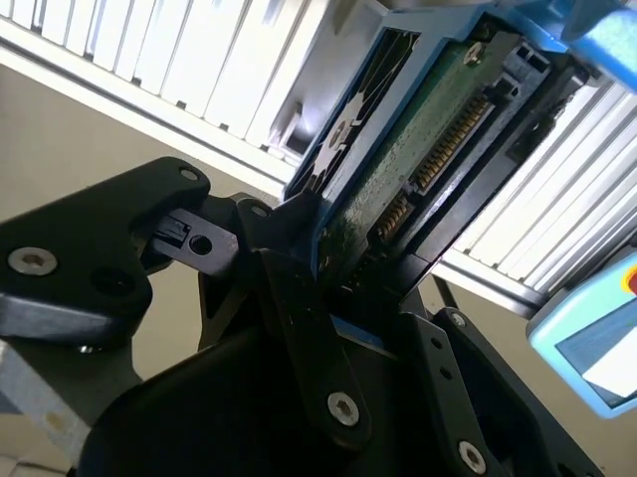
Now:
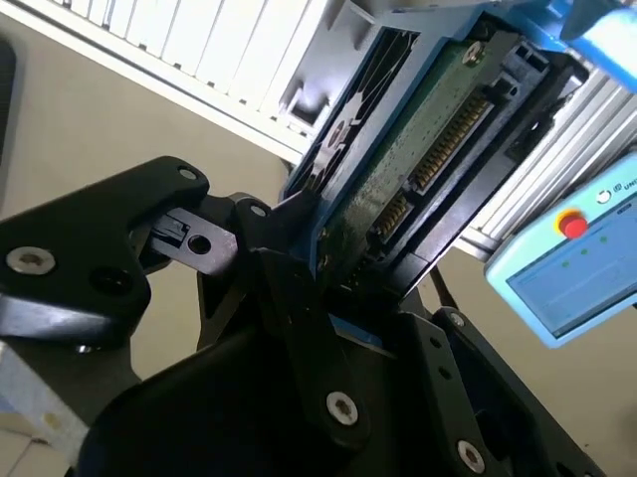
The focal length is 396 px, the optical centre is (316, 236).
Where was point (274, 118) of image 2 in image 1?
[264, 148]
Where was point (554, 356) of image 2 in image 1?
hidden
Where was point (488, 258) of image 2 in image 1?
[532, 316]
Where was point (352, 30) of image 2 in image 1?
[368, 34]
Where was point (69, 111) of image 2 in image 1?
[48, 120]
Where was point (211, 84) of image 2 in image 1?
[182, 106]
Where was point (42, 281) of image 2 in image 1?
on the gripper
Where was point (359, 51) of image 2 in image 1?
hidden
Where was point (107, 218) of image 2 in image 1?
on the gripper
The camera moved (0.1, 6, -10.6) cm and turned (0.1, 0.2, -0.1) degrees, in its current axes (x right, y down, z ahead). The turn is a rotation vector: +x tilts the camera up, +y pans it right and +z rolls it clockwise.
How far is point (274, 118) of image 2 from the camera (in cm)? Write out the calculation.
Match in image 1: (264, 148)
Lens distortion: small
With the camera's turn undone = (264, 148) rotated by (-0.1, -0.2, 0.1) degrees = (263, 149)
Disparity in y = 149 - 118 = 31 px
Pixels from centre = 149 - 236 = -87 px
Depth = (focal length × move down - pixels from centre × move ahead) / disparity = (396 × 6 - (-87) × (-10.6)) / 31 = (2376 - 922.2) / 31 = 1453.8 / 31 = 46.9 cm
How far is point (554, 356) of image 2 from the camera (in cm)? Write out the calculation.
Match in image 1: hidden, so can't triangulate
Depth by eye ≈ 190.1 cm
